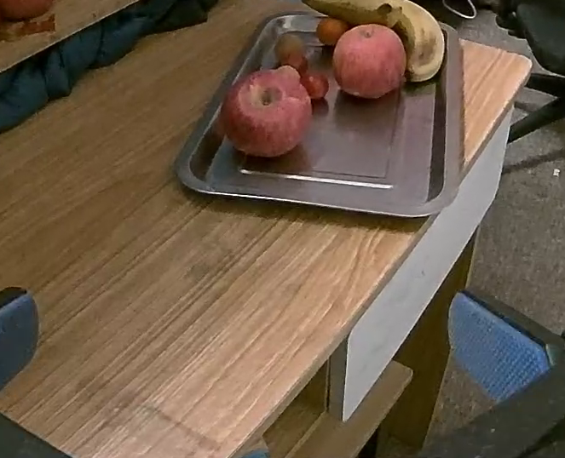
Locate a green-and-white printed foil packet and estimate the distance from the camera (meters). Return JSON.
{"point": null, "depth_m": null}
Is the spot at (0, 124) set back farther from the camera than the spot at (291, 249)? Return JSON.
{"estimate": true}
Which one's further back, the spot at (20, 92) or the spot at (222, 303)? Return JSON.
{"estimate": "spot at (20, 92)"}
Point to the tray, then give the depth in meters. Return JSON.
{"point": [373, 176], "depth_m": 0.47}
